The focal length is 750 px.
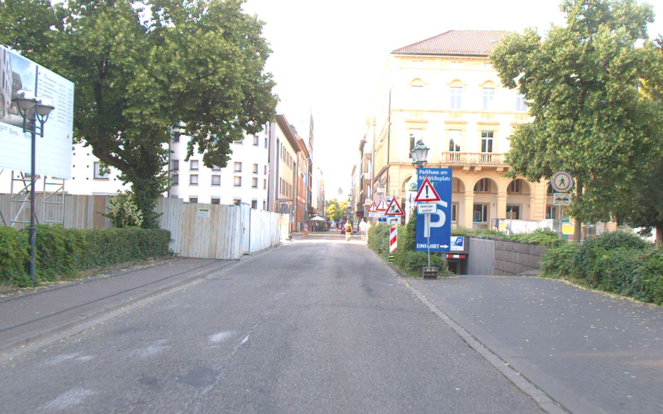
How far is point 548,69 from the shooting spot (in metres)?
35.2

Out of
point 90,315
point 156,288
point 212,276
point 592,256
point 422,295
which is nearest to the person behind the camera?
point 90,315

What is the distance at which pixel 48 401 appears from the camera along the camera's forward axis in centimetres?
646

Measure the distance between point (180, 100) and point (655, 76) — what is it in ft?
70.1

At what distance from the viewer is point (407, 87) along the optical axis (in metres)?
73.9

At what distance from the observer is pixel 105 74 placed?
25.2 m

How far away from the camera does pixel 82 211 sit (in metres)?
28.4

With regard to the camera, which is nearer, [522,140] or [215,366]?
[215,366]

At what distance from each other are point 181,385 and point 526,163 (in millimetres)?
32990

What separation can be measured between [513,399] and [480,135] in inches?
2689

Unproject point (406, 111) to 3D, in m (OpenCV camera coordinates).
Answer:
(7.41, -8.98, 73.79)

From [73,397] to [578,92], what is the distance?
33.0 metres

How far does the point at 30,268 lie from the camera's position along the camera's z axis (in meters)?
15.4

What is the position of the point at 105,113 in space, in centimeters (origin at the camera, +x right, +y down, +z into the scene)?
(-799, -315, 2641)

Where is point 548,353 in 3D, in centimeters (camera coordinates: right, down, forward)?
(275, 177, 943)

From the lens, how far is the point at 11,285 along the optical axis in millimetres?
14332

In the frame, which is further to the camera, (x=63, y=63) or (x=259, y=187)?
(x=259, y=187)

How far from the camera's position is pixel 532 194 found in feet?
242

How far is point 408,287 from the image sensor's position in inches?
768

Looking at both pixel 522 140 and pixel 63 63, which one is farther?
pixel 522 140

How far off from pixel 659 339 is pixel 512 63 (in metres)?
26.9

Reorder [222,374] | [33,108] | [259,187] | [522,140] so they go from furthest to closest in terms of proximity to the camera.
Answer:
[259,187] → [522,140] → [33,108] → [222,374]

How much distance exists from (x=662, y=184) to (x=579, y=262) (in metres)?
21.2
